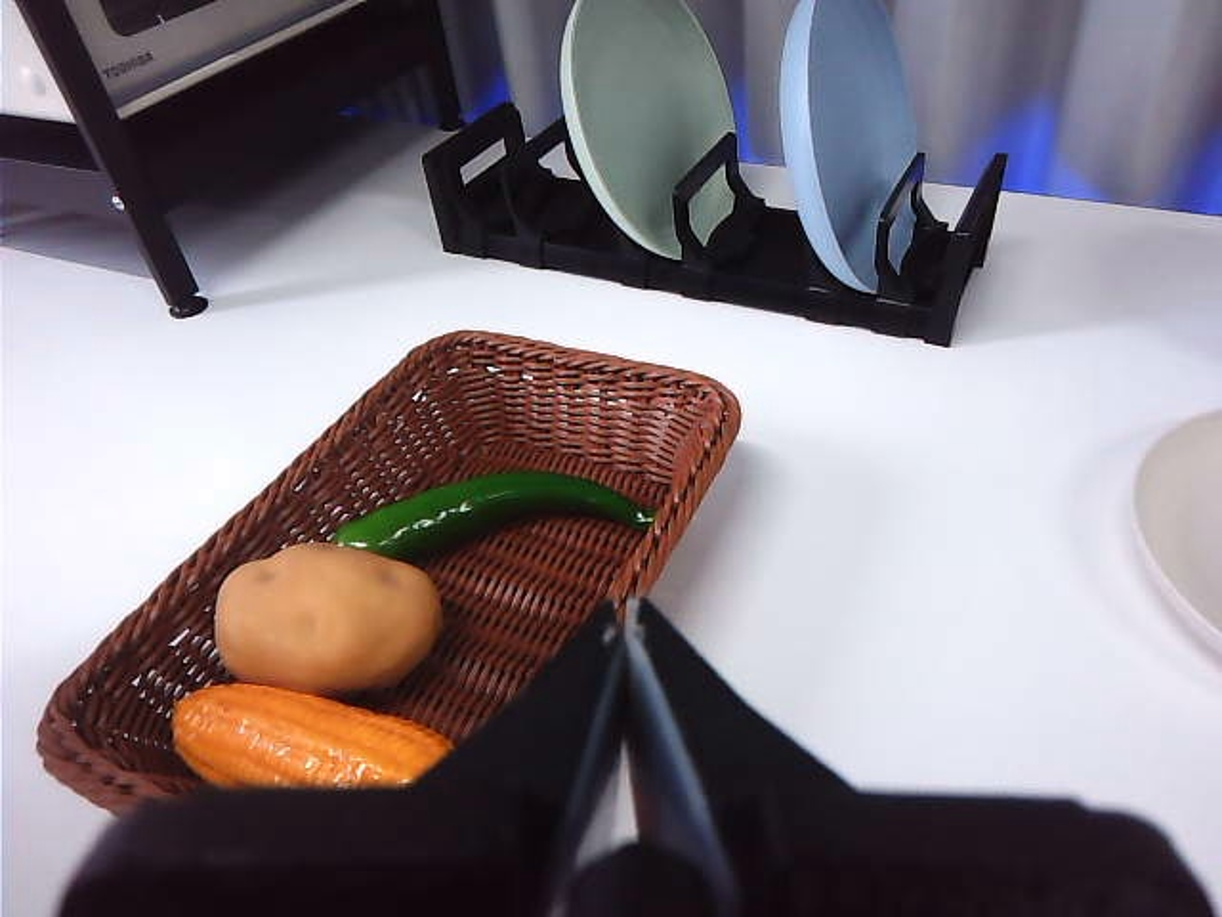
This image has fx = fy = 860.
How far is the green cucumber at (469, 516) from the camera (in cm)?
42.0
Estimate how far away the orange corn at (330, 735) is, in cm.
33.4
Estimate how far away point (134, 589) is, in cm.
45.7
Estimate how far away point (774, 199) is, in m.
0.75
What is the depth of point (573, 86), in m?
0.56
